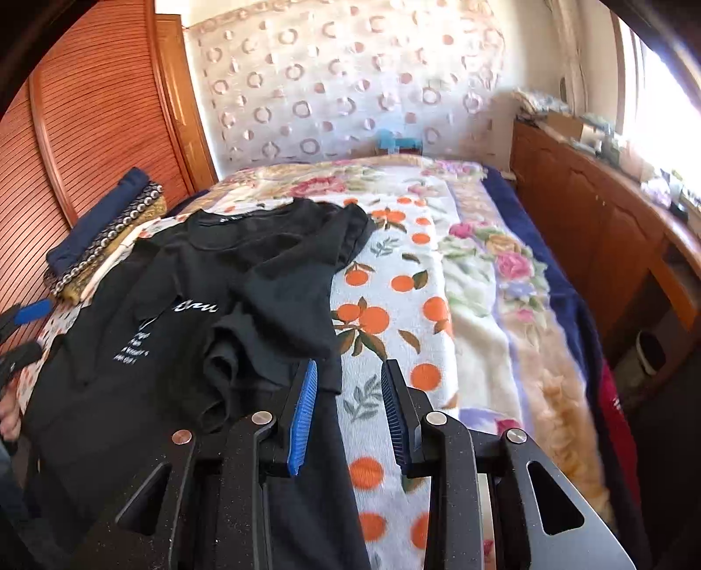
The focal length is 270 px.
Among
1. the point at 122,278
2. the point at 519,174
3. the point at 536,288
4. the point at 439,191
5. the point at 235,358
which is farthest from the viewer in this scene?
the point at 519,174

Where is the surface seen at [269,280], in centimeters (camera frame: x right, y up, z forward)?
(-6.7, 2.2, 23.2)

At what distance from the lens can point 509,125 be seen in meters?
1.382

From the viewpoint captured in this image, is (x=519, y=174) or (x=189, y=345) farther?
(x=519, y=174)

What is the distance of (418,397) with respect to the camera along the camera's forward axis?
0.091 metres

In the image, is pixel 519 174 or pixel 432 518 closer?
pixel 432 518

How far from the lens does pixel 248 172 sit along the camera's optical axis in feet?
4.202

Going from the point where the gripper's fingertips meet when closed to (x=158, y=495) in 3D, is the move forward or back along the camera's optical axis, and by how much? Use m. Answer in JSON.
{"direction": "back", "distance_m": 0.083}

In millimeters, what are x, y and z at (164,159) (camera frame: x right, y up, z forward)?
(-880, 710, 964)

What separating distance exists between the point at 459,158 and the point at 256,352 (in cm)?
206.9

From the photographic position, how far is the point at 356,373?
18.8cm

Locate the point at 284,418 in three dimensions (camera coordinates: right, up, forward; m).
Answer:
(-0.020, -0.037, 0.080)

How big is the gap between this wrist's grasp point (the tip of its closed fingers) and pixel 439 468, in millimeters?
75

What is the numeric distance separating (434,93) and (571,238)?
4.297 ft

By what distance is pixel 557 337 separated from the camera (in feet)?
1.484

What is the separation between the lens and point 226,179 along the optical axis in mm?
1281

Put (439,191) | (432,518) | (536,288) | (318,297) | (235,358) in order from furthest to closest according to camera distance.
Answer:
(439,191), (536,288), (318,297), (235,358), (432,518)

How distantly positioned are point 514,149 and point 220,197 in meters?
1.979

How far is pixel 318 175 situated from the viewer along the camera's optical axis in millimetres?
1151

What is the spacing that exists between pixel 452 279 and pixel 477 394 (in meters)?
0.284

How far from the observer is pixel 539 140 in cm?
110.7

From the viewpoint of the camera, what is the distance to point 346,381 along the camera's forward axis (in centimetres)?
18.5

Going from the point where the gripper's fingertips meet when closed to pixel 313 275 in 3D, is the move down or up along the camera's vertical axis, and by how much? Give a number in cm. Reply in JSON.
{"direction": "up", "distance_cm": 6.3}

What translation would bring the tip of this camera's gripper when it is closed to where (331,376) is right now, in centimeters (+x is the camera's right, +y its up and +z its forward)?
(-1.1, -1.3, 5.2)

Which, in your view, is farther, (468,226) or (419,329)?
(468,226)

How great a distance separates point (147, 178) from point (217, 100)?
6.315ft

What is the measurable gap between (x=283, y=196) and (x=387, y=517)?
109.2 centimetres
